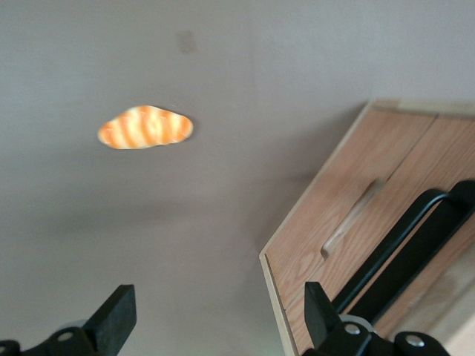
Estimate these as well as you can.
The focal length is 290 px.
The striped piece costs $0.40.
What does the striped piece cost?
$0.40

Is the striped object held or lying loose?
Lying loose on the surface

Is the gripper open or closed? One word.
Open

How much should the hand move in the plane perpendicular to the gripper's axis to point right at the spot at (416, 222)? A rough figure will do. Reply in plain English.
Needs 166 millimetres to the right and 3 millimetres up to point at the spot at (416, 222).

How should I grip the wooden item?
By its black handle

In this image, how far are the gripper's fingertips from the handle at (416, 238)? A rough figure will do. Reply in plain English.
My estimate: 195 millimetres.

